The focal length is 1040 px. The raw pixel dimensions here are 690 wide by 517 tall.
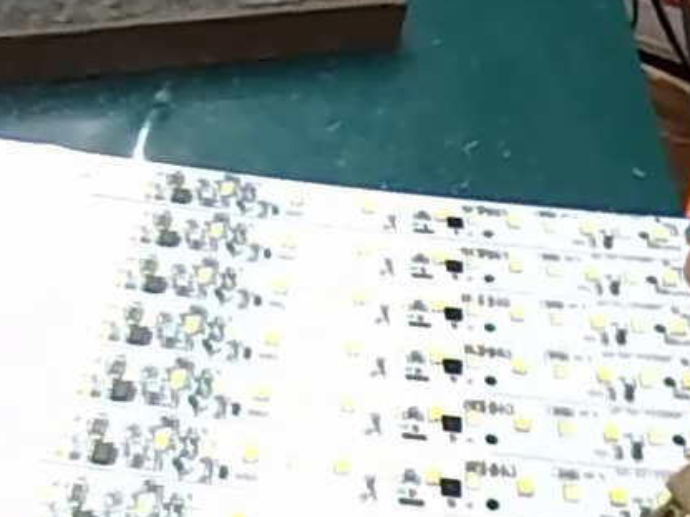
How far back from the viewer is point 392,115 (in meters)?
0.337

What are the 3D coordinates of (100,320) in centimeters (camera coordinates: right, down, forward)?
(-6.0, 1.5, 25.4)

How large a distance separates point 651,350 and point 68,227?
153 mm

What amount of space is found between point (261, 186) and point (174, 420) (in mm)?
84

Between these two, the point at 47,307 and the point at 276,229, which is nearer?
the point at 47,307

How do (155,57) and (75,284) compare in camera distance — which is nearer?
(75,284)

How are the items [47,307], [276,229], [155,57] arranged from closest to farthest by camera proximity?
[47,307]
[276,229]
[155,57]

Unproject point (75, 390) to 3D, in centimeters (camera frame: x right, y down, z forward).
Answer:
(-6.2, 3.0, 23.8)

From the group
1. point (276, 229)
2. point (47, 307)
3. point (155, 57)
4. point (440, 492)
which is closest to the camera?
point (440, 492)

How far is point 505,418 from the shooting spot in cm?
24.3

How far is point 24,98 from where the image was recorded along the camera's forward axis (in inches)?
13.04

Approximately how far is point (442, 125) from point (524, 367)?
0.107m

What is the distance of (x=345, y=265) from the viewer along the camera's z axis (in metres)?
0.275

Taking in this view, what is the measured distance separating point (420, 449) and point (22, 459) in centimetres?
8.7

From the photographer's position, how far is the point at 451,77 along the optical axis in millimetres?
358

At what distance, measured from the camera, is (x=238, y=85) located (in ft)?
1.128

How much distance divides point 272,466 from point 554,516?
0.202 ft

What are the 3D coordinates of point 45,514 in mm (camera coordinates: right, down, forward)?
(-62, 53, 215)

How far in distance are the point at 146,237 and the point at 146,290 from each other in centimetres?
2.0

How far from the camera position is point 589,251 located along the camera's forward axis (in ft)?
0.936

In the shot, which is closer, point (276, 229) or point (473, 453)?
point (473, 453)

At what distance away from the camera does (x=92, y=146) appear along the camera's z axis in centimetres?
33.0

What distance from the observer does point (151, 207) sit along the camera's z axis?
0.933ft
